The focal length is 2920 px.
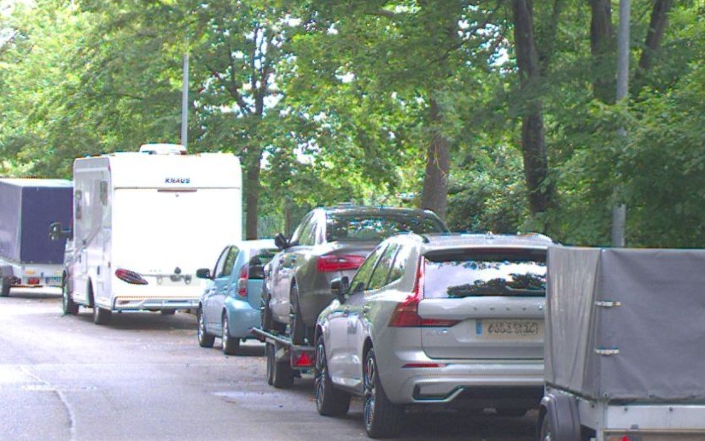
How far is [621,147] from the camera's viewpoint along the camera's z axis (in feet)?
91.3

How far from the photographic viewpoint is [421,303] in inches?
892

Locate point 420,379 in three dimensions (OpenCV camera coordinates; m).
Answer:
(0.53, 1.23, 22.77)

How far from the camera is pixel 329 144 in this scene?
2456 inches

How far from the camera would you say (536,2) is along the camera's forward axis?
3511 centimetres

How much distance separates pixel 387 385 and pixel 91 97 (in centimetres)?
3768

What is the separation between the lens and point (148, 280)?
4704 centimetres

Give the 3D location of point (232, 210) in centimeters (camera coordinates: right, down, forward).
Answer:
(-194, -16, 4734)

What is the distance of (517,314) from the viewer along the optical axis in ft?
74.1

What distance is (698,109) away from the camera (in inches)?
1106

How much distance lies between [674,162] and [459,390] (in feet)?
9.32

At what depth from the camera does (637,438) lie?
56.7 feet

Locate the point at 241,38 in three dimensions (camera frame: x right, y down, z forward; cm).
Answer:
(-221, -364, 5880)

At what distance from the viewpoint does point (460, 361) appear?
22.6 metres
